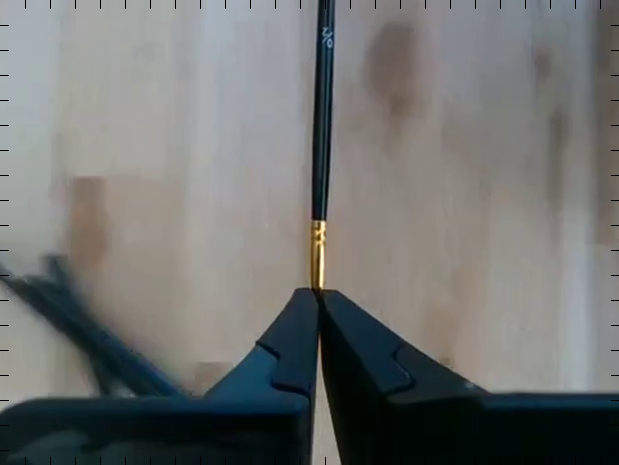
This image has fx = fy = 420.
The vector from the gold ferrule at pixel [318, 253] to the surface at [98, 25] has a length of 11.1 centimetres.
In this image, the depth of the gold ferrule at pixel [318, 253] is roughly 13.9 centimetres.
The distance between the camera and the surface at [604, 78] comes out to 14.1 centimetres.
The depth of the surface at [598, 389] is 14.0 centimetres.
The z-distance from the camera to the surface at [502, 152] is 14.1 centimetres.
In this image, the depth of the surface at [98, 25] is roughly 14.1 centimetres.
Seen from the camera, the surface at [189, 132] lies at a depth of 14.0 centimetres.
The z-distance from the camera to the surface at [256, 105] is 14.1 centimetres.
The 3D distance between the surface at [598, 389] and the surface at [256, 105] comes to 14.5 centimetres.
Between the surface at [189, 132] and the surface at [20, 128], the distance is 6.1 centimetres.
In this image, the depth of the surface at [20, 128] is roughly 14.0 centimetres.
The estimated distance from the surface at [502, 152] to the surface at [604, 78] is 4.0 centimetres.
